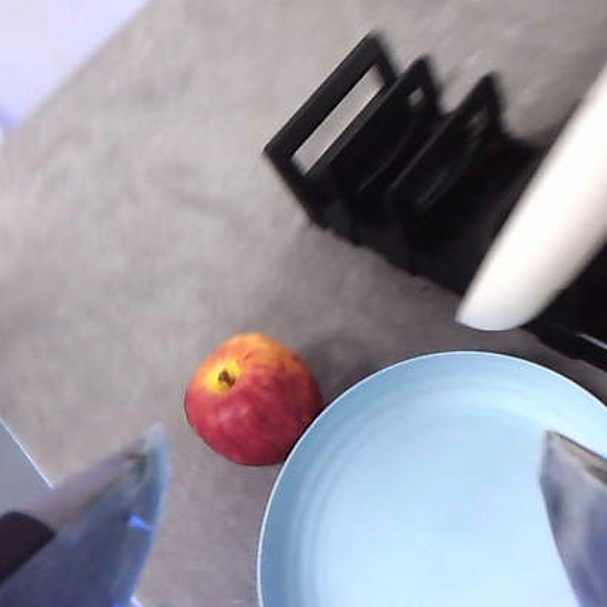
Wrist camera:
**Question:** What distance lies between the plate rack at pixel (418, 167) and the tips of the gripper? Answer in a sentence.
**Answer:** The fingertips are 0.282m from the plate rack at pixel (418, 167).

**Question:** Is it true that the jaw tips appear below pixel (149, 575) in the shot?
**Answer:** No.

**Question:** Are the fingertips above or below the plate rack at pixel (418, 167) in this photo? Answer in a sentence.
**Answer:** In the photo, the fingertips are below the plate rack at pixel (418, 167).

